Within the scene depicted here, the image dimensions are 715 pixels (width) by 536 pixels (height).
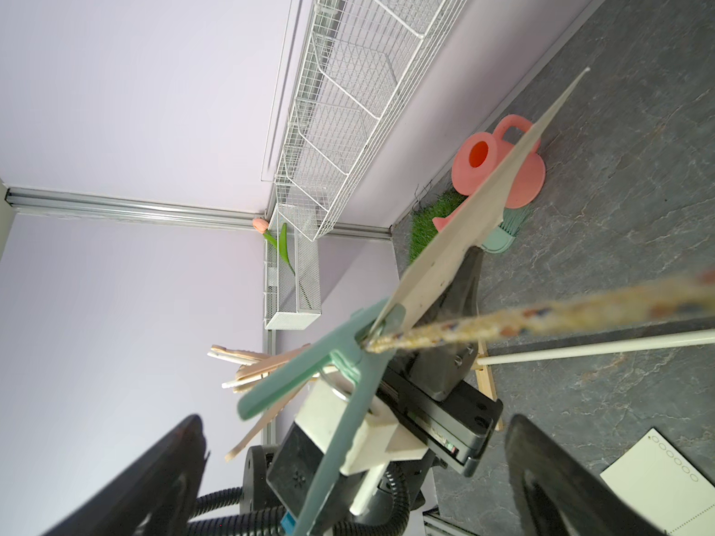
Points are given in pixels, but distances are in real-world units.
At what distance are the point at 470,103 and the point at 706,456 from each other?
577mm

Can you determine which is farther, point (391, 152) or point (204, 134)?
point (391, 152)

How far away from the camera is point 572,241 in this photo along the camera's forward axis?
470 mm

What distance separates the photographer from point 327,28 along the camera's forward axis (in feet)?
1.464

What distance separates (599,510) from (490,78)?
649 millimetres

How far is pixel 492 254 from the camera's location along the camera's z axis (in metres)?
0.605

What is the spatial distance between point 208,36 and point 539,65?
54.1 centimetres

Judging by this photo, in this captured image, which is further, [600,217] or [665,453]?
[600,217]

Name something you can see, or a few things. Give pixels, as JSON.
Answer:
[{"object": "pink watering can", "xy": [481, 167]}, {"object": "green peg", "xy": [339, 363]}, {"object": "thin twisted string", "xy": [577, 315]}]

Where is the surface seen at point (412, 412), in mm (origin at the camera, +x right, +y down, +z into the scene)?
(29, 71, 166)

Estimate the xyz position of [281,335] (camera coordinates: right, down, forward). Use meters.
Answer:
(-0.199, 0.163, 0.809)

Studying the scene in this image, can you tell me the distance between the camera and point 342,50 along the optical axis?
1.583 ft

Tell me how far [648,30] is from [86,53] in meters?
0.783

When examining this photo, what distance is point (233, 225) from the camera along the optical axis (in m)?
0.862

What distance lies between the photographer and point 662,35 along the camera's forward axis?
0.380 m

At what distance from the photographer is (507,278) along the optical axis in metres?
0.573

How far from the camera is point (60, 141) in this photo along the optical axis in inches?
23.11

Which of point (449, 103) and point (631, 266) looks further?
point (449, 103)
